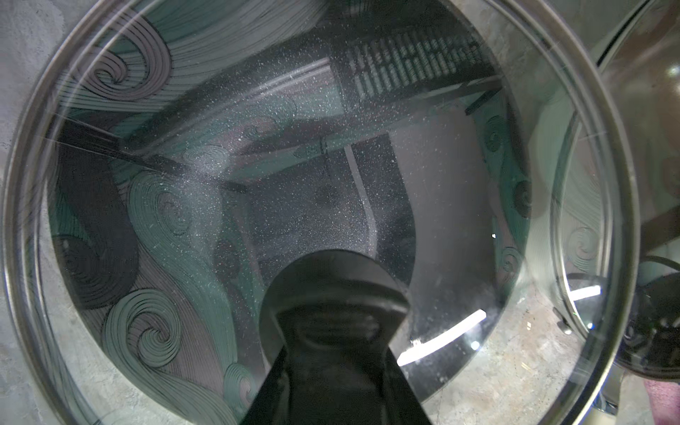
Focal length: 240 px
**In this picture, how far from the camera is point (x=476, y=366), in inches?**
About 11.6 in.

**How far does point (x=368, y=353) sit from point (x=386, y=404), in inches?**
Looks like 0.5 in.

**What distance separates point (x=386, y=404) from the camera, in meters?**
0.066 m from the camera.

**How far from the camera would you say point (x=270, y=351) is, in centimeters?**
It's roughly 8.1 cm from the lens.

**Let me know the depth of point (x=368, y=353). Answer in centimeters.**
7.6 cm or so.

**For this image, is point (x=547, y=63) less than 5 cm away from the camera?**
Nope

